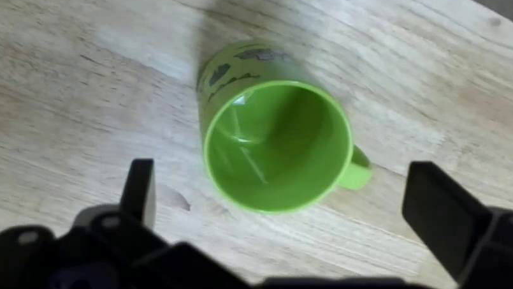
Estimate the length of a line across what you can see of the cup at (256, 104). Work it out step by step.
True size ≈ 11.6 cm
Endpoints: (227, 46), (308, 205)
Size in pixels = √((308 - 227)² + (205 - 46)²) = 178 px
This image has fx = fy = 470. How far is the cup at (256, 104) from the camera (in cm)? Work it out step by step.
Distance = focal length × true size / size in pixels = 470 × 11.6 / 178 = 30.6 cm
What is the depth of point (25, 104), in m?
0.35
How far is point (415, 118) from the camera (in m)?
0.36
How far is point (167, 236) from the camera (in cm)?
40.0
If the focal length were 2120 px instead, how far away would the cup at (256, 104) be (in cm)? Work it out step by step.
Distance = focal length × true size / size in pixels = 2120 × 11.6 / 178 = 138.2 cm
